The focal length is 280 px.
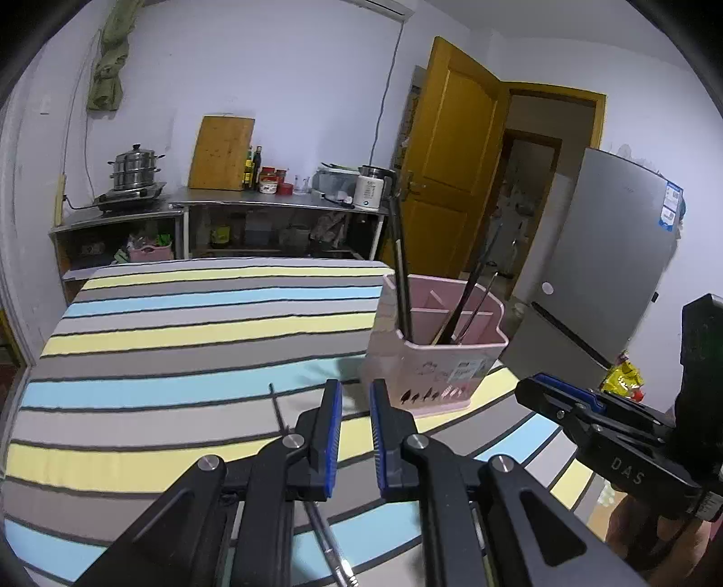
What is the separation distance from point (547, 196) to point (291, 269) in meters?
2.974

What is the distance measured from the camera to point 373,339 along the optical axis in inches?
12.72

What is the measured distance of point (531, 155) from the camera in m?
2.532

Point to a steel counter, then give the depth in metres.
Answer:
(271, 203), 1.134 metres

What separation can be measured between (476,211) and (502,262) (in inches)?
79.72

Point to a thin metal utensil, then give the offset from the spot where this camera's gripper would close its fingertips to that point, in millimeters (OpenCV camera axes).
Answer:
(278, 413), offset (-86, 71, 147)

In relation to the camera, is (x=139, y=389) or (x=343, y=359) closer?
(x=139, y=389)

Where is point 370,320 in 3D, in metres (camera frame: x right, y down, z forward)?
(0.021, 0.010, 0.485)

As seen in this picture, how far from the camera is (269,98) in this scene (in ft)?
3.851

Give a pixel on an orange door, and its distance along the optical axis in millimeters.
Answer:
(452,163), 1528 millimeters

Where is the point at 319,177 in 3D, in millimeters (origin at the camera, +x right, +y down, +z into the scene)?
(-236, -826, 1512)

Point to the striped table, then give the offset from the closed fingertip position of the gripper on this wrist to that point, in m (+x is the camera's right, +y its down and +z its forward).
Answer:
(181, 343), offset (-0.243, 0.005, 0.193)

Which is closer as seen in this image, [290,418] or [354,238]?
[290,418]

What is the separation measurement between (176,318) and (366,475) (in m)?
0.350

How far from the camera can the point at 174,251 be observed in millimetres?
1039

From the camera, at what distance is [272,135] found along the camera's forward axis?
51.66 inches

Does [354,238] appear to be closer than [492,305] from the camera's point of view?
No

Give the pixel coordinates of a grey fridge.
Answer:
(601, 271)

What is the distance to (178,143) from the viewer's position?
1.081 m

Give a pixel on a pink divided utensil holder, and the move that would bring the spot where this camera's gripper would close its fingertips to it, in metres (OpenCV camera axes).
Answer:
(434,366), offset (0.078, 0.017, 0.142)

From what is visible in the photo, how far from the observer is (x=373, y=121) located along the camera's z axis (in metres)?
1.503

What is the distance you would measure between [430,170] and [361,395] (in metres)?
1.589

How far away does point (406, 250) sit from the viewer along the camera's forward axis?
5.754 feet
